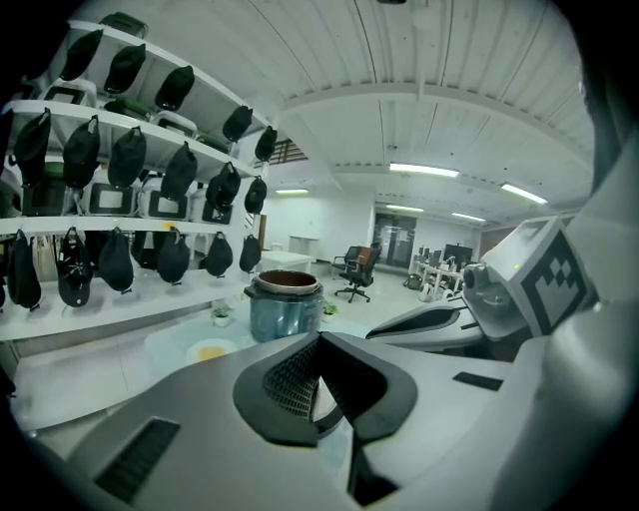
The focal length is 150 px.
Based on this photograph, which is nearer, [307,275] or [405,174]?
[307,275]

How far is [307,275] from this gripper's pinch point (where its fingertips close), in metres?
0.484

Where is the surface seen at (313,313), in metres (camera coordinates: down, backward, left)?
(0.168, -0.441, 0.015)

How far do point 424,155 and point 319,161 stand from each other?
81.01 inches

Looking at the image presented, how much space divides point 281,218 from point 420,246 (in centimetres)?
481.5

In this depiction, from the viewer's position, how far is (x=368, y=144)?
232.4 cm

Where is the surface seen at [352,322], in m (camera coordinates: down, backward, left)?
(0.307, -0.676, -0.167)

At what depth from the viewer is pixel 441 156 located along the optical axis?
1.962 metres

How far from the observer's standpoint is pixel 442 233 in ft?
13.848

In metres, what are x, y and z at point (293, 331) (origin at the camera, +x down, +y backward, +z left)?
(0.218, -0.419, 0.073)

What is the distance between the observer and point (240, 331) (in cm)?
47.8

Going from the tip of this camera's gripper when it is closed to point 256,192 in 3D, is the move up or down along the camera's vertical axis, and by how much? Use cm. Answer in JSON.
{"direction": "up", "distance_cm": 48.8}

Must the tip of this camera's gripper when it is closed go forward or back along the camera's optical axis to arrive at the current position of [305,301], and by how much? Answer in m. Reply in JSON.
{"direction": "forward", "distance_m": 0.310}

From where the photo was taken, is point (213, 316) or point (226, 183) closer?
point (213, 316)

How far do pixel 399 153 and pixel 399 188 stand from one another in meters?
1.740

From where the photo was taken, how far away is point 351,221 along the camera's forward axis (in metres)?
4.278

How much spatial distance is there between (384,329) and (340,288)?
126.67 inches

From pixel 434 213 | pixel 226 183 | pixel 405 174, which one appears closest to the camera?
pixel 226 183

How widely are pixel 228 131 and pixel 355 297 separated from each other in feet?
9.871

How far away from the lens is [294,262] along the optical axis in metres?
1.741

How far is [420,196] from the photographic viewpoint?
3.963 meters

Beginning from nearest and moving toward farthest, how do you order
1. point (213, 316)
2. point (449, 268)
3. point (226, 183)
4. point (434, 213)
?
1. point (213, 316)
2. point (226, 183)
3. point (449, 268)
4. point (434, 213)

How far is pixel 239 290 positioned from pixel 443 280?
5088 mm

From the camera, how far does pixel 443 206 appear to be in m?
3.882

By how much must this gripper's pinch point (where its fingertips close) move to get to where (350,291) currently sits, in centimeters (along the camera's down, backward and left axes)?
(61.7, -282.9, -65.3)

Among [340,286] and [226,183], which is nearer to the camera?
[226,183]

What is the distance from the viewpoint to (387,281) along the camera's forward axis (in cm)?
427.3
